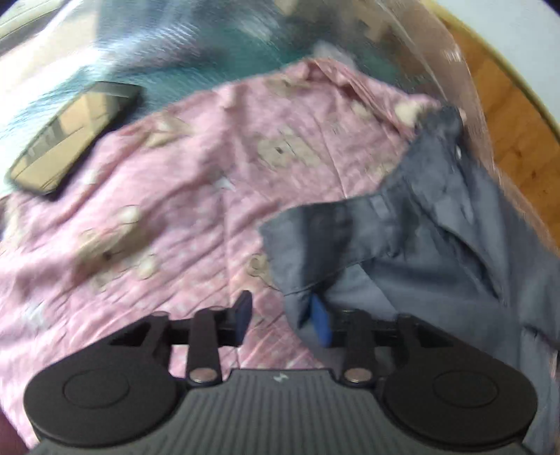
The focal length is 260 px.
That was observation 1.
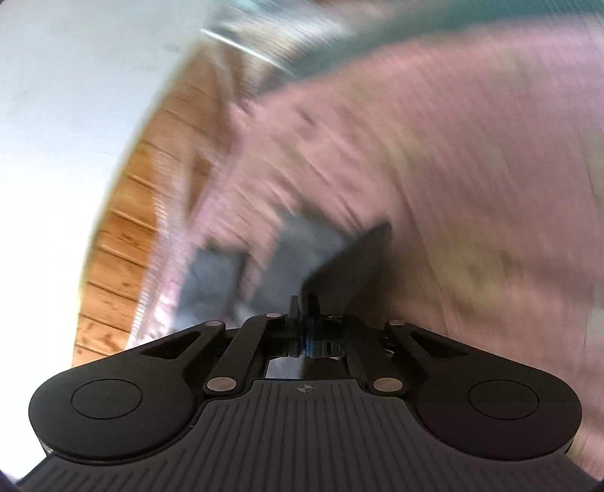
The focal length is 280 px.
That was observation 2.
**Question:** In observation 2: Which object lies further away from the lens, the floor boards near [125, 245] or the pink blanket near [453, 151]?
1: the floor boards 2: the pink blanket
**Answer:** 1

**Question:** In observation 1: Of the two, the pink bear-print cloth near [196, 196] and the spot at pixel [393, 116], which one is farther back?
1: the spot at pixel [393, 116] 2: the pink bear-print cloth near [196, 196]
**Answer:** 1

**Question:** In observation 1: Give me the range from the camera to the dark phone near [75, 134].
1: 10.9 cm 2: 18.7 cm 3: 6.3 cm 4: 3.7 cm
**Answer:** 2

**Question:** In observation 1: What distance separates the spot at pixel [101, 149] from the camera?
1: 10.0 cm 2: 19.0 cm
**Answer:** 2

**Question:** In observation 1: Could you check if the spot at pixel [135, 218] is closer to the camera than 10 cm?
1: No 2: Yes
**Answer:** 1

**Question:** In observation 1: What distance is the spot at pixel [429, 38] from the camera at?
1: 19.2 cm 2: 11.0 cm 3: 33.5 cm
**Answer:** 3

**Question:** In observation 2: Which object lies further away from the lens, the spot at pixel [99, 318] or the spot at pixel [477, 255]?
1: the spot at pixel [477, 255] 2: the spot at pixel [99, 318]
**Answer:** 2

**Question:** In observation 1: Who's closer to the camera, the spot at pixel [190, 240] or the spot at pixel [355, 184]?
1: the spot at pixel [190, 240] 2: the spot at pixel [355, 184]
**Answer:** 1

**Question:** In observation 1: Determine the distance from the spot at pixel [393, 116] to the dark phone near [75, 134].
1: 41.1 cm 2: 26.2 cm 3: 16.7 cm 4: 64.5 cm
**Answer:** 1

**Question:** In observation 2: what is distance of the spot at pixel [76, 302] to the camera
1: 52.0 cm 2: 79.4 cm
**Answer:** 1

